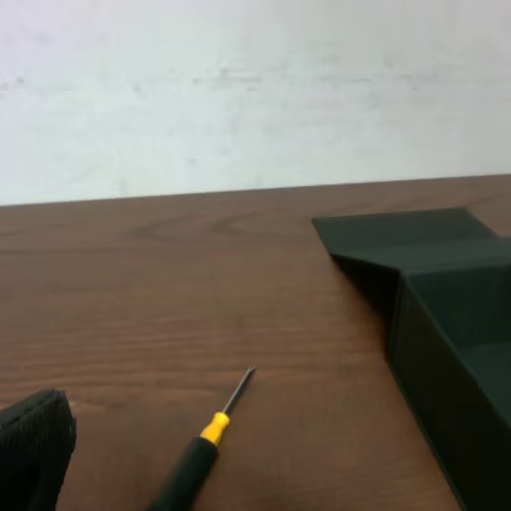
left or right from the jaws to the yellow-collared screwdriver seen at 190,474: Left.
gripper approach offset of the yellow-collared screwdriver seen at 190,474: 10.1cm.
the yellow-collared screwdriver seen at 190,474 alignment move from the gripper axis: 5.9cm left / 14.5cm down.
